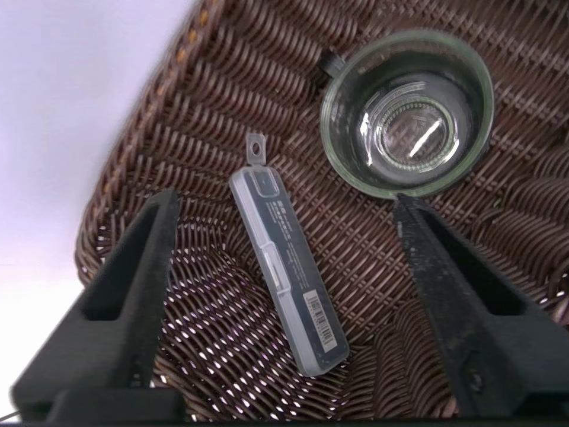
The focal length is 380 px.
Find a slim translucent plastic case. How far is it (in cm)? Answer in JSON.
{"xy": [286, 261], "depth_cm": 22.4}
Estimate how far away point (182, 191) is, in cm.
24.3
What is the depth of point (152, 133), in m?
0.212
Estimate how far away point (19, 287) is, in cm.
25.2
